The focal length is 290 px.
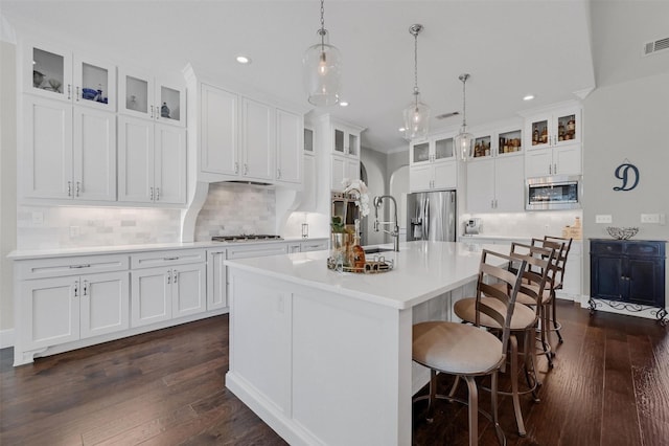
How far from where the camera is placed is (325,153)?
16.2 feet

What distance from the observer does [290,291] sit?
1.60 meters

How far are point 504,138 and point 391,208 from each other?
316 centimetres

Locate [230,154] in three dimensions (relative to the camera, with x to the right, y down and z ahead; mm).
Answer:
(-1329, -875, 3748)

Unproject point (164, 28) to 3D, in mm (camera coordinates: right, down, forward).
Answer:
(-1505, -1718, 2600)

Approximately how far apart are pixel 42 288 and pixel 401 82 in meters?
4.11

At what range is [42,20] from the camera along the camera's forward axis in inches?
98.4

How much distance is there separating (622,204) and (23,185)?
6.52 m

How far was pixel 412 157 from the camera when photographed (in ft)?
19.6

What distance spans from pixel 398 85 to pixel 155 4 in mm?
2569

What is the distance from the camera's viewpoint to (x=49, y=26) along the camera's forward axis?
2576 mm

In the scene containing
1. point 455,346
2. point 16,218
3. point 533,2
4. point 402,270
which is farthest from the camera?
point 16,218

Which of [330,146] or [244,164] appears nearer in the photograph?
[244,164]

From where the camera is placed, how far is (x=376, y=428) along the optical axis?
3.98 ft

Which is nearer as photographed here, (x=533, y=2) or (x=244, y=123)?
(x=533, y=2)

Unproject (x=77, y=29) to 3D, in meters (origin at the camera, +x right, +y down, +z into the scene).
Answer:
(-2.30, -1.73, 2.63)

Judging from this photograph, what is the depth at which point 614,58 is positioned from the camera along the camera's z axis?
3.33 meters

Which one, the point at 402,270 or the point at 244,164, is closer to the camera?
the point at 402,270

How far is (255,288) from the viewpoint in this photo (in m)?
1.86

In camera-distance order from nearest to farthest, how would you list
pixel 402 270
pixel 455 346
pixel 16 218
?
1. pixel 455 346
2. pixel 402 270
3. pixel 16 218

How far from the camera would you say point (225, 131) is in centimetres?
369

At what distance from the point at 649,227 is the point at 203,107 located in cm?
558

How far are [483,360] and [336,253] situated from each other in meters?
0.89
